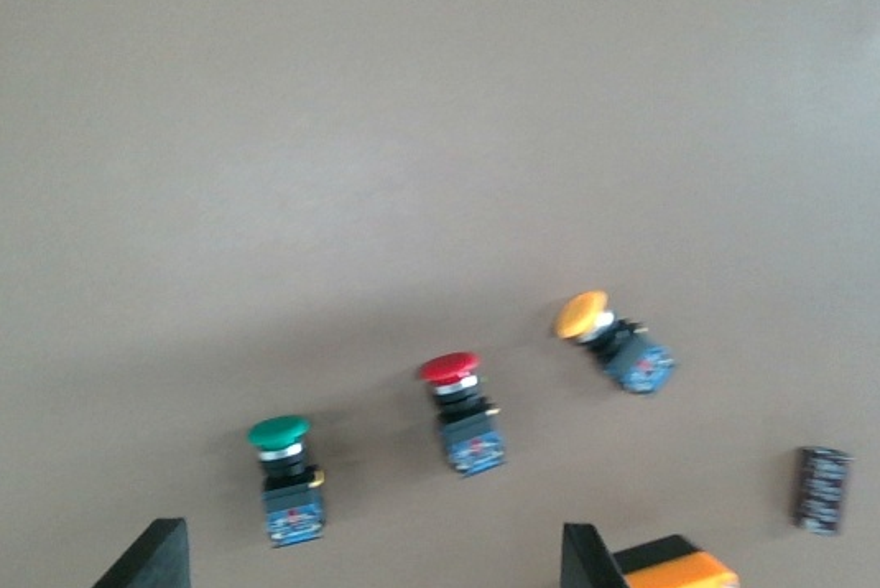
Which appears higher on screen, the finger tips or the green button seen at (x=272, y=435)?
the green button seen at (x=272, y=435)
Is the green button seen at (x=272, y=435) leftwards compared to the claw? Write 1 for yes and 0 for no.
1
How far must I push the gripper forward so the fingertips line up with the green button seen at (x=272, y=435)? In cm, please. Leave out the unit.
24.3
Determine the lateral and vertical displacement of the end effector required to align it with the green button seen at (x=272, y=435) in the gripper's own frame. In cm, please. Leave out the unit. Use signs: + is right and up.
-8.5, -5.1
